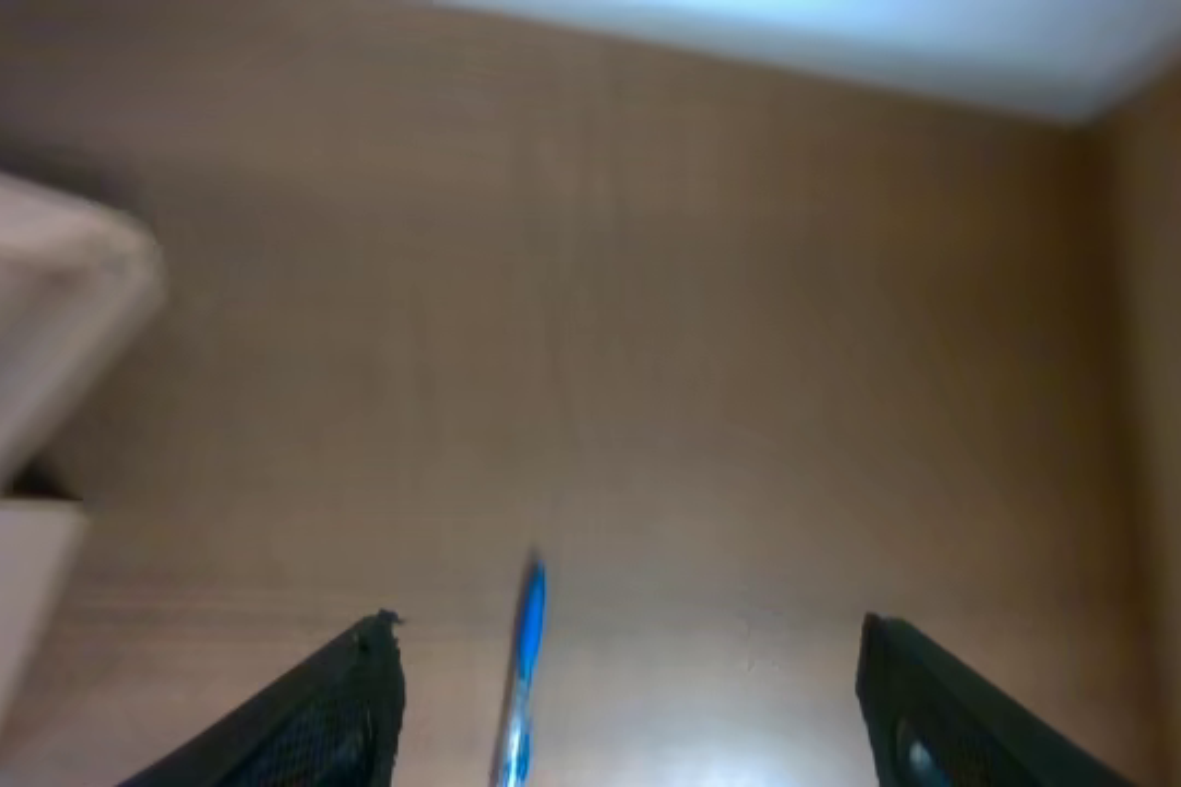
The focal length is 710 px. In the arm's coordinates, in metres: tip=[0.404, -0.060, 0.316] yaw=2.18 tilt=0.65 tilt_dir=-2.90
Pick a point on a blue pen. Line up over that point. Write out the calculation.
Blue pen: at (515, 746)
Going straight down, the gripper lands at: (488, 544)
Gap right in the picture: about 0.018 m
Gap up in the picture: about -0.110 m
Picture right, in the arm's axes = (cos(yaw), sin(yaw)) = (cos(2.18), sin(2.18)) = (-0.572, 0.820)
Picture up, in the arm's axes = (-sin(yaw), cos(yaw)) = (-0.820, -0.572)
Move = gap right * picture right + gap up * picture up = 0.018 * (-0.572, 0.820) + (-0.110) * (-0.820, -0.572) = (0.080, 0.078) m
New position = tip + move = (0.404, -0.060) + (0.080, 0.078) = (0.484, 0.018) m
Length of the move = sqrt(0.080^2 + 0.078^2) = 0.112 m
Lined up already (within 0.02 m)? 0.112 >= 0.02, so no
